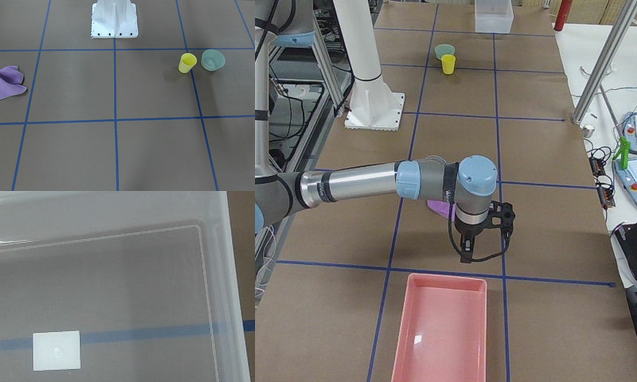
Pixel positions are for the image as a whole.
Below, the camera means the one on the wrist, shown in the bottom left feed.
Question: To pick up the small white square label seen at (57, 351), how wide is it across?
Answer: approximately 4.6 centimetres

